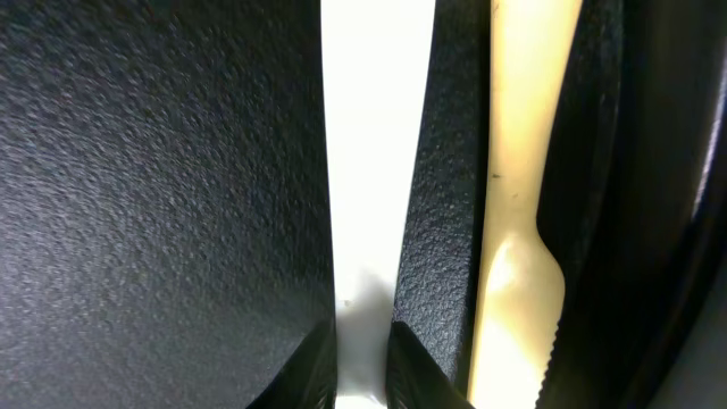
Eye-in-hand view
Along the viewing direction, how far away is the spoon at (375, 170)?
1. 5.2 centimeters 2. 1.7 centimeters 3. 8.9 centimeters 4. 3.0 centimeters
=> 3. 8.9 centimeters
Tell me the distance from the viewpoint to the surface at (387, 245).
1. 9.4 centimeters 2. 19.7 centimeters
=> 1. 9.4 centimeters
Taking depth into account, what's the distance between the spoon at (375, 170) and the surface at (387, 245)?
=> 1.9 centimeters.
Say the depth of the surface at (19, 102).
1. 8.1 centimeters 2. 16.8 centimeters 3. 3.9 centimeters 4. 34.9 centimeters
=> 1. 8.1 centimeters
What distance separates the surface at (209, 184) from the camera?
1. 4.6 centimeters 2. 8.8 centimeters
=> 2. 8.8 centimeters
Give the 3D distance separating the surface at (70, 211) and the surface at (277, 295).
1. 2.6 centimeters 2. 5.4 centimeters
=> 2. 5.4 centimeters
